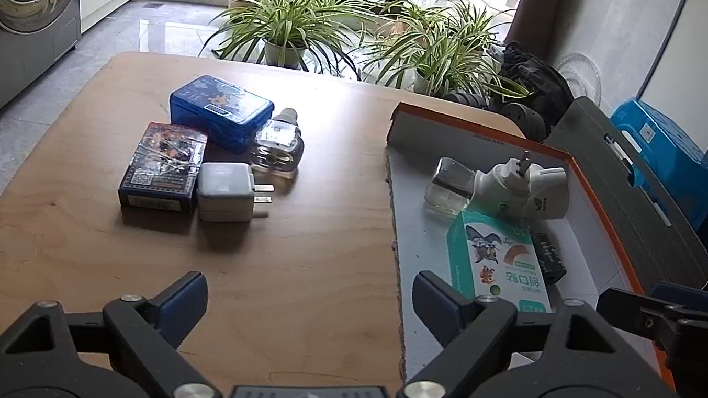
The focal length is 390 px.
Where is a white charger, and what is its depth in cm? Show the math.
Location: (227, 188)
Edges: (235, 162), (235, 222)
Size in pixels = 222 − 162 = 60 px
Physical size ≈ 4.4 cm
Depth = focal length × physical size ÷ size in pixels = 390 × 4.4 ÷ 60 = 28.6 cm
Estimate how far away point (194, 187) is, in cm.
28.3
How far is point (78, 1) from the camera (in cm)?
108.1
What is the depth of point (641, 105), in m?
0.660
